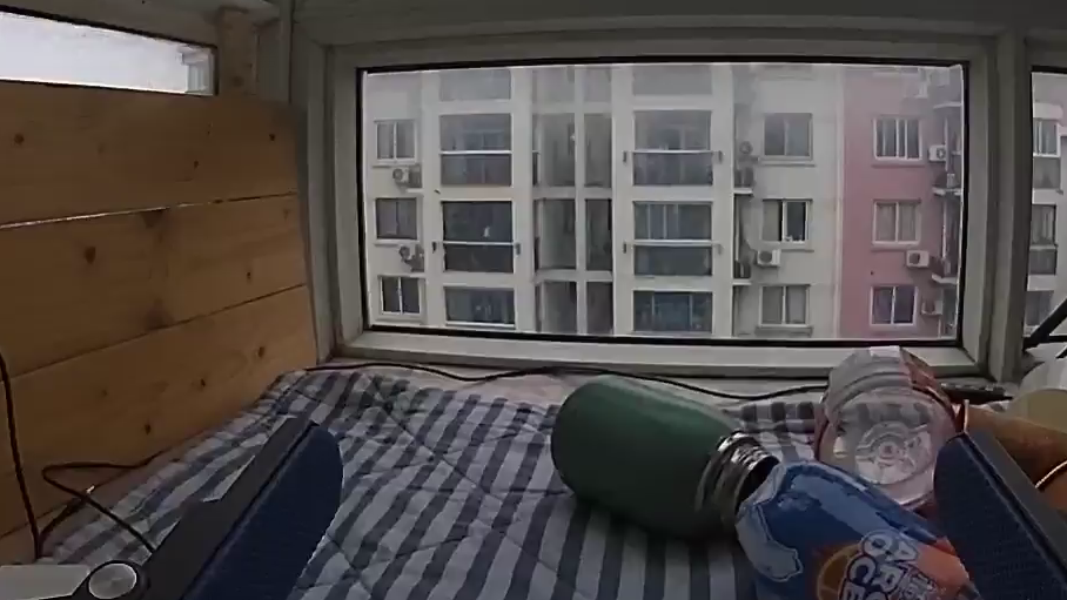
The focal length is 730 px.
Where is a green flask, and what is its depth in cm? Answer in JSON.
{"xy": [632, 449], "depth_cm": 38.3}
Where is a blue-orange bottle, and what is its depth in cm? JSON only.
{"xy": [827, 544], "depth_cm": 27.0}
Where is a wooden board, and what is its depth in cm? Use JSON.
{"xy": [58, 290], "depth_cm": 36.5}
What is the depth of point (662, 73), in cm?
72.2
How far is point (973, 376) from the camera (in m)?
0.66
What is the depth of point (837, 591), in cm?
25.3
